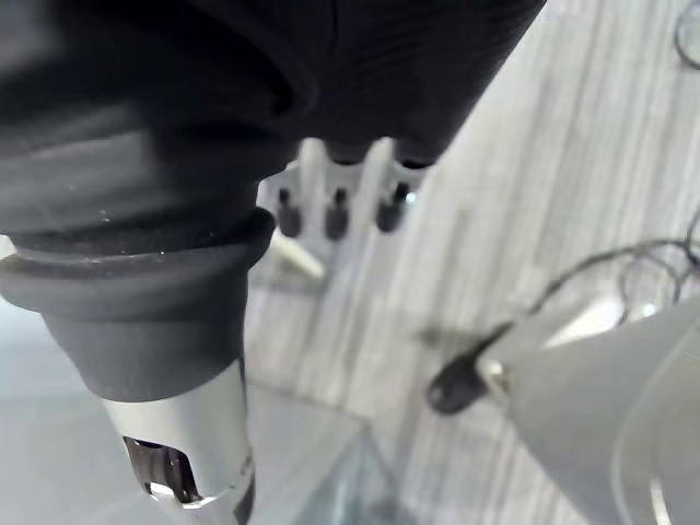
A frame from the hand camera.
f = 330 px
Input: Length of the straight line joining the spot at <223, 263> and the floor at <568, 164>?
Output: 678 millimetres
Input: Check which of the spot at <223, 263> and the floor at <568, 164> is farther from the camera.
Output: The floor at <568, 164>
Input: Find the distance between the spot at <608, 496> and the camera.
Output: 148 millimetres
